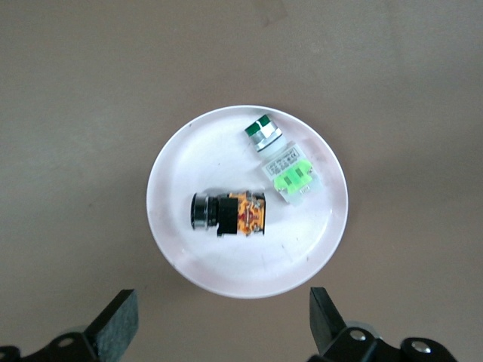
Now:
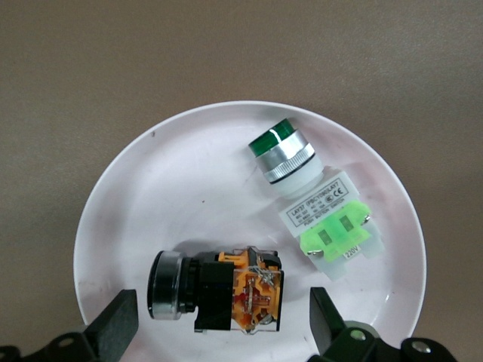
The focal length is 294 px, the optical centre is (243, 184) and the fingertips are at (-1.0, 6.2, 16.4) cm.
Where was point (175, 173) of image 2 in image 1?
[202, 147]
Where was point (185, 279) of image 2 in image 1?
[210, 208]
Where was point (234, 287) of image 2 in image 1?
[238, 210]
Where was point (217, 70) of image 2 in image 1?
[225, 85]
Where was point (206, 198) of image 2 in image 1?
[220, 162]
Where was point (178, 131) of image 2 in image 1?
[203, 123]
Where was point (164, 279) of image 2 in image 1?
[199, 207]
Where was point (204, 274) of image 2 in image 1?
[221, 204]
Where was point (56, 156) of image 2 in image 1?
[131, 140]
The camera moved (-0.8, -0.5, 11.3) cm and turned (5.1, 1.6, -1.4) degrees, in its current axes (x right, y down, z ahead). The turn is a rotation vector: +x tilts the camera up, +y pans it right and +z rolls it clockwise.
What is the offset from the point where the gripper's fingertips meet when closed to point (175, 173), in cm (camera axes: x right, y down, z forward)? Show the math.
Match in image 1: (202, 147)
Lens distortion: small
Corrected for the turn = (202, 147) rotated by (-5.1, -1.6, 1.4) degrees = (195, 172)
Shift in x = 195 - 175 = 20 px
Pixels from centre = 195 - 243 = -48 px
Depth = (focal length * move right - pixels from centre * move ahead) / shift = (294 * (-0.8) - (-48) * 11.3) / 20 = (-235.2 - (-542.4)) / 20 = 307.2 / 20 = 15.4 cm
Right of the camera = (x - centre x) * depth / focal length = (175 - 243) * 15.4 / 294 = -3.6 cm
Down from the camera = (y - centre y) * depth / focal length = (173 - 184) * 15.4 / 294 = -0.6 cm
Offset = (right, down, depth) - fingertips = (-3.6, -0.6, 15.4) - (-1.0, 6.2, 16.4) = (-2.6, -6.8, -1.0) cm
Would closing now pinch that exact spot? no
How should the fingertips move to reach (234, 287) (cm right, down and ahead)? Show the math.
Match in image 1: (238, 210)
Lens distortion: small
Corrected for the turn = (238, 210) rotated by (-5.1, -1.6, 1.4) degrees = (229, 236)
Shift in y = 236 - 287 = -51 px
Pixels from centre = 236 - 184 = 52 px
Depth = (focal length * move down - pixels from centre * move ahead) / shift = (294 * (-0.5) - 52 * 11.3) / (-51) = (-147 - 587.6) / (-51) = -734.6 / (-51) = 14.4 cm
Right of the camera = (x - centre x) * depth / focal length = (234 - 243) * 14.4 / 294 = -0.4 cm
Down from the camera = (y - centre y) * depth / focal length = (287 - 184) * 14.4 / 294 = 5.0 cm
Offset = (right, down, depth) - fingertips = (-0.4, 5.0, 14.4) - (-1.0, 6.2, 16.4) = (0.6, -1.2, -2.0) cm
Would closing now pinch that exact spot? maybe
